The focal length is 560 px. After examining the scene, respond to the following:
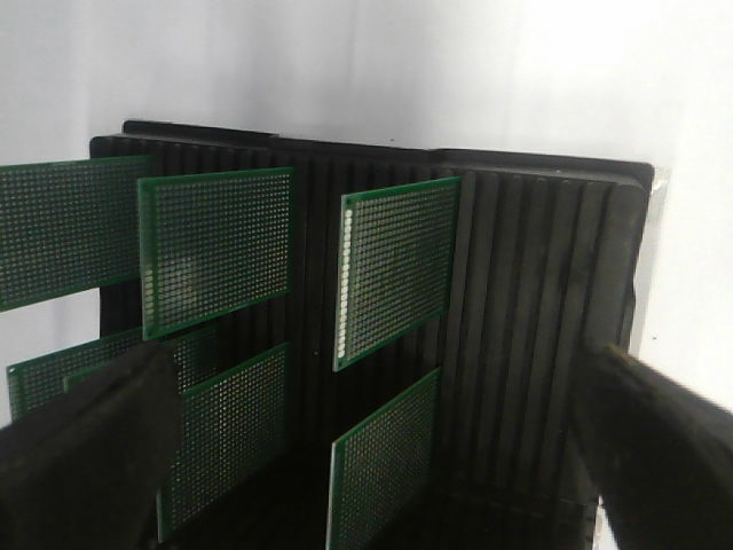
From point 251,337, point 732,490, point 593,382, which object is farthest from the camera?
point 251,337

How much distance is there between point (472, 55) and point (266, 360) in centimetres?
17.3

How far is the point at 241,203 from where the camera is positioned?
237mm

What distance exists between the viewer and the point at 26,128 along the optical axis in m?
0.341

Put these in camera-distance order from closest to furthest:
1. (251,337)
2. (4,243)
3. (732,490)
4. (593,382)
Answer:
(732,490) < (593,382) < (4,243) < (251,337)

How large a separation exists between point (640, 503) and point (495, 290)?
16.2 centimetres

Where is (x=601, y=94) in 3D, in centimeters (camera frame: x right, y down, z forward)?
(10.3, -6.8, 24.8)

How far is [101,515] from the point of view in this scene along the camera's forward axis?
78 millimetres

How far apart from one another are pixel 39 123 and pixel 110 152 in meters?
0.092

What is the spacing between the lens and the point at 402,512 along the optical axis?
0.824ft

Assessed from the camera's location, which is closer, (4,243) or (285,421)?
(4,243)

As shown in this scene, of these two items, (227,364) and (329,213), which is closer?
(329,213)

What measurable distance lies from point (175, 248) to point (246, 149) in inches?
2.82

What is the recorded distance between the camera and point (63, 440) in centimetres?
7.1

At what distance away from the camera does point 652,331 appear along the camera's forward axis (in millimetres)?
254

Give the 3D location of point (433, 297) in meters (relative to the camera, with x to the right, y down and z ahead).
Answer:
(0.028, 0.020, 0.240)

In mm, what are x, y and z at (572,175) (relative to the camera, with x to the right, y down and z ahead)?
(84, -30, 231)

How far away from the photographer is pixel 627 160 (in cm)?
24.8

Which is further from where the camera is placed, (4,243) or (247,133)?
(247,133)

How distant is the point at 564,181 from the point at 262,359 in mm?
155

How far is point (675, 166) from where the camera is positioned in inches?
9.57

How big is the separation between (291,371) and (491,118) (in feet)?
0.515

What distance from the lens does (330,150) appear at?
27.1 centimetres
